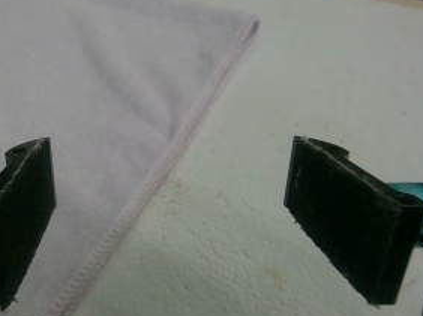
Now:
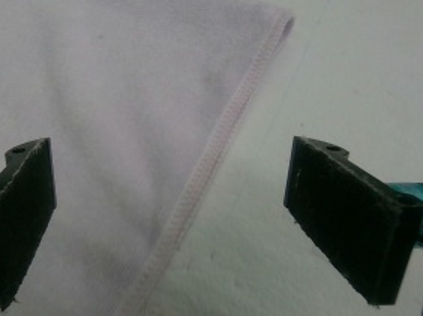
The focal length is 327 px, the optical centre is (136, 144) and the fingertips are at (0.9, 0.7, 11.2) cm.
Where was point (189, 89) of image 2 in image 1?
[190, 60]
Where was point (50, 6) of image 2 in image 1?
[81, 10]
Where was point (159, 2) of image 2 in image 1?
[164, 9]
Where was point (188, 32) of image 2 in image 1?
[186, 28]
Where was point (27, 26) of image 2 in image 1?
[64, 21]
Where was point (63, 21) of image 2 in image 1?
[92, 19]
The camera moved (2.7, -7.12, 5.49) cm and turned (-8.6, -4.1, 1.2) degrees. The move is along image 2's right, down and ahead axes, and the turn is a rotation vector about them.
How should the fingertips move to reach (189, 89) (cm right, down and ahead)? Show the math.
Match in image 1: (190, 60)
Lens distortion: small
With the camera's turn undone = (190, 60) rotated by (8.6, 4.1, -1.2) degrees = (216, 2)
Shift in y = 2 - 89 = -87 px
Pixels from centre = 2 - 144 = -142 px
Depth = (focal length × move down - pixels from centre × move ahead) / shift = (327 × (-7.12) - (-142) × 5.49) / (-87) = (-2328.24 - (-779.58)) / (-87) = -1548.66 / (-87) = 17.8 cm
Right of the camera = (x - centre x) × depth / focal length = (189 - 136) × 17.8 / 327 = 2.9 cm
Down from the camera = (y - centre y) × depth / focal length = (89 - 144) × 17.8 / 327 = -3.0 cm
From the fingertips = (right, down, depth) - fingertips = (2.9, -3.0, 17.8) - (0.9, 0.7, 11.2) = (2.0, -3.7, 6.6) cm
If I closed now, would that point be between the fingertips? no
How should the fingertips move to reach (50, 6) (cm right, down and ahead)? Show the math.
Match in image 1: (81, 10)
Lens distortion: small
With the camera's turn undone = (81, 10) rotated by (8.6, 4.1, -1.2) degrees = (98, -49)
Shift in y = -49 - 6 = -55 px
Pixels from centre = -49 - 144 = -193 px
Depth = (focal length × move down - pixels from centre × move ahead) / shift = (327 × (-7.12) - (-193) × 5.49) / (-55) = (-2328.24 - (-1059.57)) / (-55) = -1268.67 / (-55) = 23.1 cm
Right of the camera = (x - centre x) × depth / focal length = (50 - 136) × 23.1 / 327 = -6.1 cm
Down from the camera = (y - centre y) × depth / focal length = (6 - 144) × 23.1 / 327 = -9.7 cm
From the fingertips = (right, down, depth) - fingertips = (-6.1, -9.7, 23.1) - (0.9, 0.7, 11.2) = (-7.0, -10.4, 11.9) cm
If I closed now, would that point be between the fingertips? no
